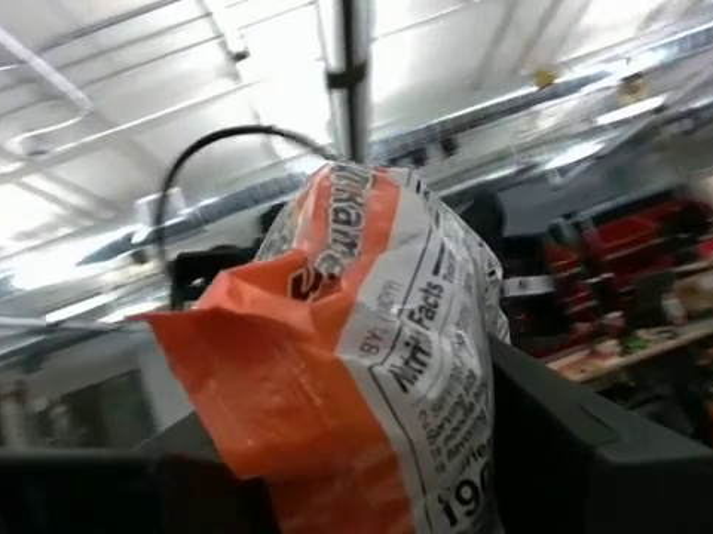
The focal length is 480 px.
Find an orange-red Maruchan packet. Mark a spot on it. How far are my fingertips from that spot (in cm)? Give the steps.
Where the fingertips would meet: at (379, 351), depth ≈ 10.9 cm
Orange-red Maruchan packet: at (326, 349), depth ≈ 6.4 cm
Ahead = object depth - fingertip depth = 6.4 - 10.9 = -4.5 cm
Right of the fingertips ≈ -1.1 cm
Down from the fingertips ≈ -0.8 cm
Total distance = √(ahead² + right² + down²) = √((-4.5)² + (-1.1)² + (-0.8)²) = 4.7 cm
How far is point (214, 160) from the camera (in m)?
3.85
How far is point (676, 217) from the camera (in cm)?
386.6
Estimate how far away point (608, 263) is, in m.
3.87
